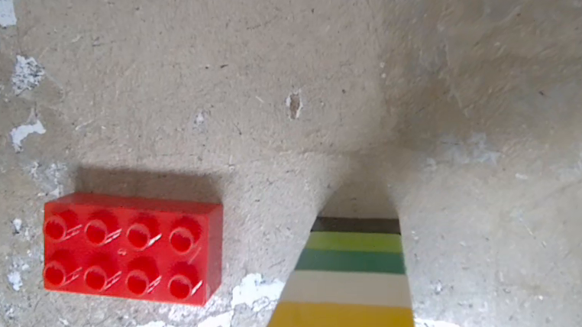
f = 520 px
For the log: distance between the red lego brick at x=123, y=246 and the yellow brick at x=306, y=325 (m)? Answer in JSON. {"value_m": 0.099}
What is the maximum extent of the red lego brick at x=123, y=246 (m)? Answer in JSON. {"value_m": 0.068}
